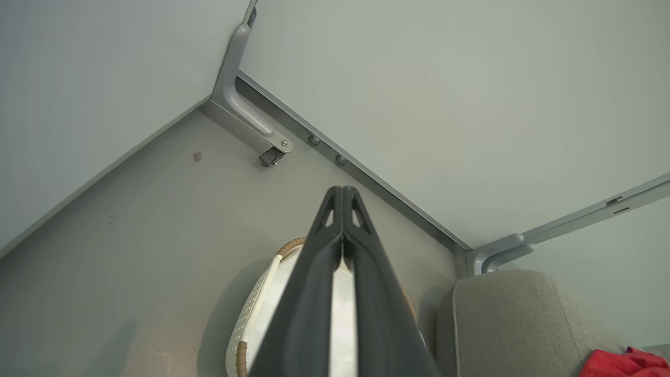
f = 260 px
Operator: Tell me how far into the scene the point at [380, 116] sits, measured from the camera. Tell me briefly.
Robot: Looks like 0.630 m.
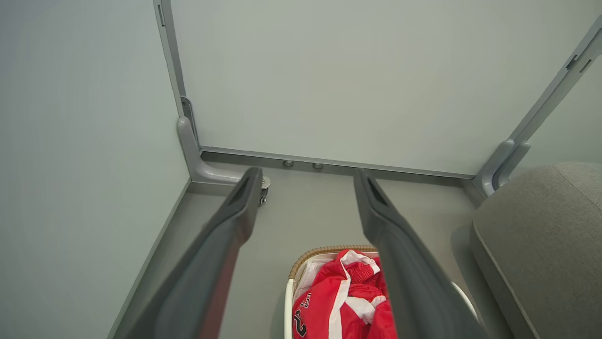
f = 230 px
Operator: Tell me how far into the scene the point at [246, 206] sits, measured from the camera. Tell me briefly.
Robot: Looks like 0.086 m.
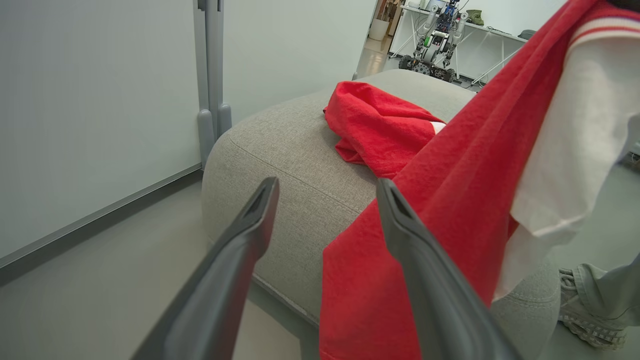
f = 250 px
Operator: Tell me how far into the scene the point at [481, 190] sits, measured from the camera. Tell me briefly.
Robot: Looks like 0.146 m.
